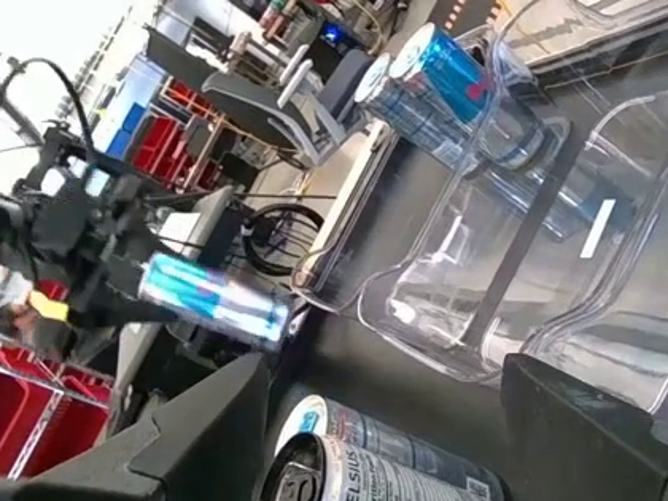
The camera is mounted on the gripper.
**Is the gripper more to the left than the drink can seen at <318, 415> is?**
Nope

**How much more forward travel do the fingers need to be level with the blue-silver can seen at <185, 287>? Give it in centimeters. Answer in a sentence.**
The along-axis distance from the fingertips to the blue-silver can seen at <185, 287> works out to 35.0 cm.

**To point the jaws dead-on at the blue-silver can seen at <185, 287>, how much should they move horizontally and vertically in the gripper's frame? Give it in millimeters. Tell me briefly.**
Move 149 mm to the left and 109 mm down.

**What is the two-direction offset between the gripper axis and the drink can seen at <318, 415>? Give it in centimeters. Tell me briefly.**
Shift 1.9 cm to the left and 10.4 cm down.

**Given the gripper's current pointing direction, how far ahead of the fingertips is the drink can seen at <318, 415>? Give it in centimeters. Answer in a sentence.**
Along where the gripper points, the separation between its tips and the drink can seen at <318, 415> is 13.8 cm.

